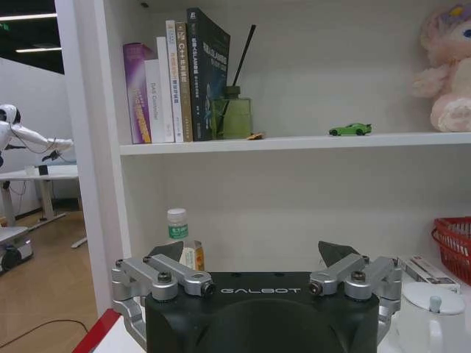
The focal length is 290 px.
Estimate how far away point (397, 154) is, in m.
0.746
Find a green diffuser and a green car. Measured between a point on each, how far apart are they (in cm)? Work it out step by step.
Green diffuser: at (232, 113), depth ≈ 64.5 cm
Green car: at (351, 130), depth ≈ 57.6 cm
Offset in the image plane ≈ 24.4 cm
Depth offset = 64.5 - 57.6 = 6.9 cm
Straight-line distance = sqrt(offset in the image plane^2 + depth offset^2) = sqrt(24.4^2 + 6.9^2) = 25.4 cm
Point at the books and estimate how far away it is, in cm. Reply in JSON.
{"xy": [175, 73], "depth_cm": 58.2}
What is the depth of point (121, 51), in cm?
58.4
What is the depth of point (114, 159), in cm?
56.8
